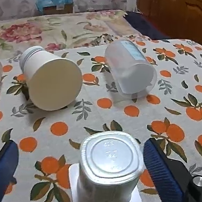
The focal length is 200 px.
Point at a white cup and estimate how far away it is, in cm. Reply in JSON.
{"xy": [53, 77], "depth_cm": 23.0}
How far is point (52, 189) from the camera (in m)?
0.17
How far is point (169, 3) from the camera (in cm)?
164.0
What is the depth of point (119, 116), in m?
0.25
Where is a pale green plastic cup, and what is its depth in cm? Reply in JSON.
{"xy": [109, 171], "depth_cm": 12.6}
